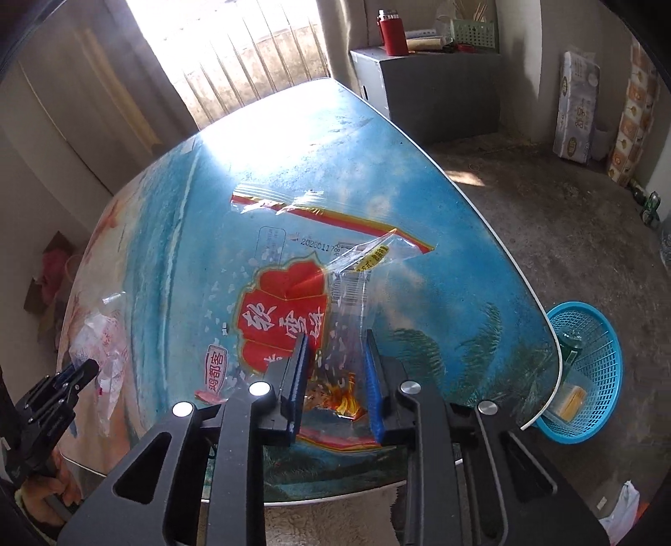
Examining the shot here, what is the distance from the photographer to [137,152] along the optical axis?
93.5cm

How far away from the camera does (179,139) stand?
933 mm

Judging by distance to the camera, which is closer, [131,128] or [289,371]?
[289,371]

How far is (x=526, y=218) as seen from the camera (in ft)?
2.198

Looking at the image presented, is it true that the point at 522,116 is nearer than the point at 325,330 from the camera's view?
No

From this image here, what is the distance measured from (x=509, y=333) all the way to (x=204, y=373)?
20.7cm

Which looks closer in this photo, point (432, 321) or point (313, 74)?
point (432, 321)

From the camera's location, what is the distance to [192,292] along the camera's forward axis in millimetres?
212

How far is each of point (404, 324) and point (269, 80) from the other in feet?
8.273

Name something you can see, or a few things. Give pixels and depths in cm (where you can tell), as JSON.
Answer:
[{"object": "blue basket", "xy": [600, 358]}, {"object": "red label", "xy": [285, 310]}, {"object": "beach-printed bench", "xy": [419, 177], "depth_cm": 20.2}]

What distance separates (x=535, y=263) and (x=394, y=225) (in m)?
0.693

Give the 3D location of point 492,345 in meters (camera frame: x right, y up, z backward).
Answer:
(0.092, -0.038, -0.125)

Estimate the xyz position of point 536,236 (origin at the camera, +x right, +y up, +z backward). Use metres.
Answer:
(0.653, 0.139, -0.632)

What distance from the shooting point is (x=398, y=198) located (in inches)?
7.69

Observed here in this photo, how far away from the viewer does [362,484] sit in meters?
0.109

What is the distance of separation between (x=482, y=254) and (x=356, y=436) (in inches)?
5.39

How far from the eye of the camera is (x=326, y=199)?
0.217 m

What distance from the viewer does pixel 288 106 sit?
0.373 metres
